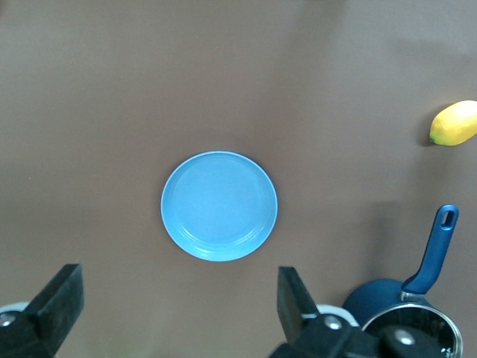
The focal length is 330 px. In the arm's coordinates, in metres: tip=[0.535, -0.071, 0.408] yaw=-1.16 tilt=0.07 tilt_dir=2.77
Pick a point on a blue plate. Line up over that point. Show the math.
Blue plate: pixel (218, 199)
Where the gripper would land: (208, 148)
Gap right in the picture ≈ 0.017 m
Gap up in the picture ≈ -0.090 m
Picture right, in the arm's axes = (cos(yaw), sin(yaw)) = (cos(-1.16), sin(-1.16)) = (0.399, -0.917)
Picture up, in the arm's axes = (-sin(yaw), cos(yaw)) = (0.917, 0.399)
Move = gap right × picture right + gap up × picture up = 0.017 × (0.399, -0.917) + (-0.090) × (0.917, 0.399) = (-0.076, -0.051) m
Goal = tip + move = (0.535, -0.071) + (-0.076, -0.051) = (0.459, -0.122) m
Length of the move = √((-0.076)² + (-0.051)²) = 0.092 m
Already lined up (within 0.02 m)? 0.092 ≥ 0.02, so no
